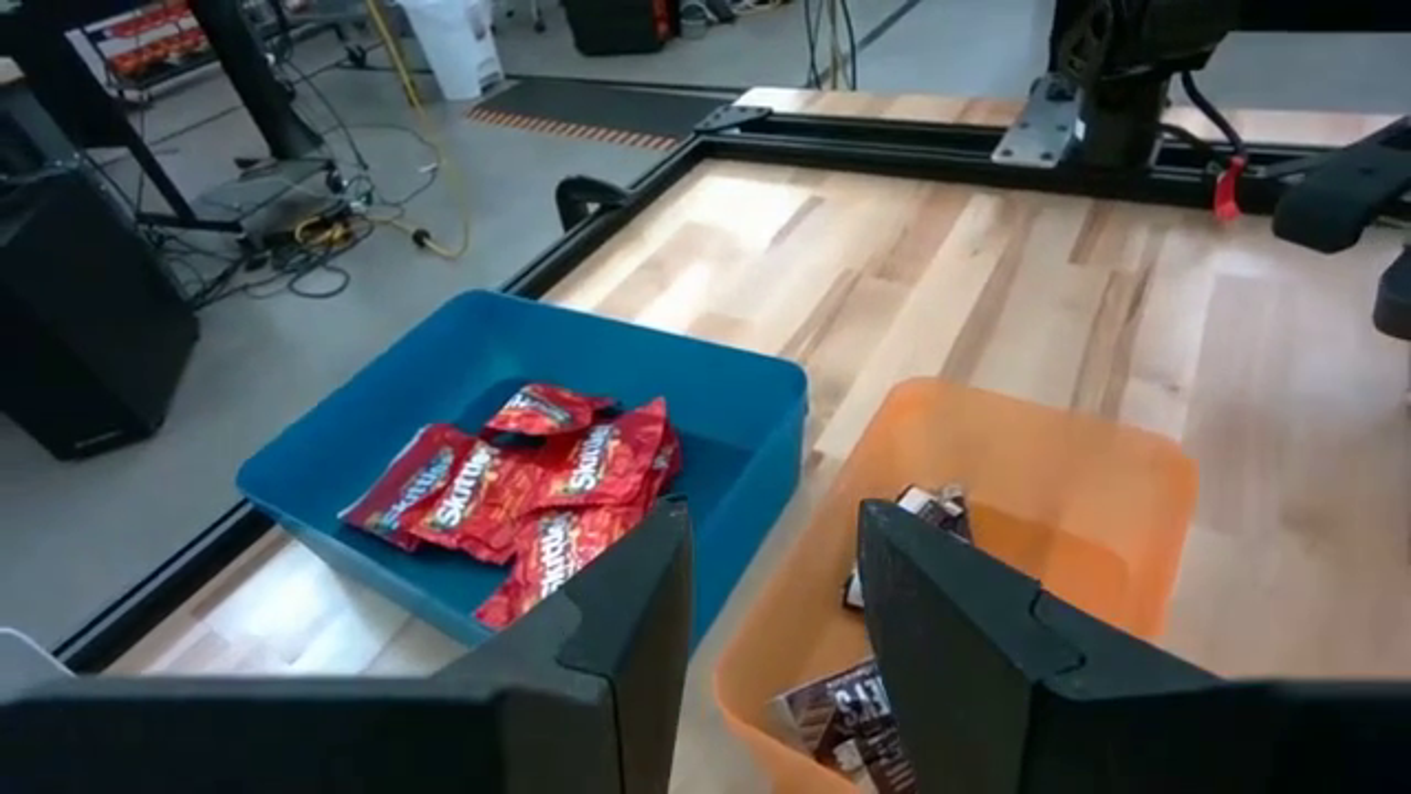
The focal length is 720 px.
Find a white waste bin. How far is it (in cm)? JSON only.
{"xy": [448, 56], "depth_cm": 382.2}
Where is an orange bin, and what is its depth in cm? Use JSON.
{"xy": [1081, 484], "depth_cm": 32.5}
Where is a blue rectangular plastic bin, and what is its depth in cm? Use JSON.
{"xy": [497, 340], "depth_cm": 48.3}
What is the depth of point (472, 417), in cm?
47.2
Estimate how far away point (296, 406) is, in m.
2.042
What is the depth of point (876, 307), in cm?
49.3
